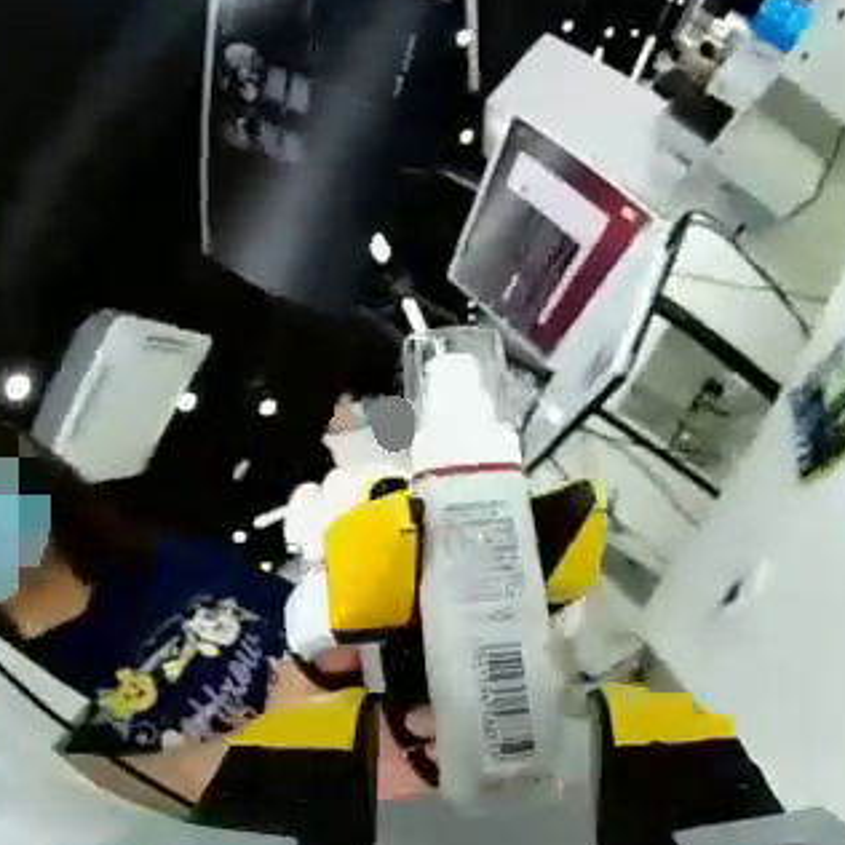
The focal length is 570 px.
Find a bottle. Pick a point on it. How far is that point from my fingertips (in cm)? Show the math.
Where the fingertips would meet: at (530, 679), depth ≈ 12.8 cm
Bottle: at (493, 677), depth ≈ 11.3 cm
Ahead = object depth - fingertip depth = 11.3 - 12.8 = -1.5 cm
Right of the fingertips ≈ -0.9 cm
Down from the fingertips ≈ -0.7 cm
Straight-line distance = √(ahead² + right² + down²) = √((-1.5)² + (-0.9)² + (-0.7)²) = 1.9 cm
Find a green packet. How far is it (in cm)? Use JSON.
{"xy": [843, 402], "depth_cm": 40.4}
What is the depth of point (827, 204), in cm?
271.9
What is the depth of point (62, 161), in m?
1.58
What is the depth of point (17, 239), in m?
1.60
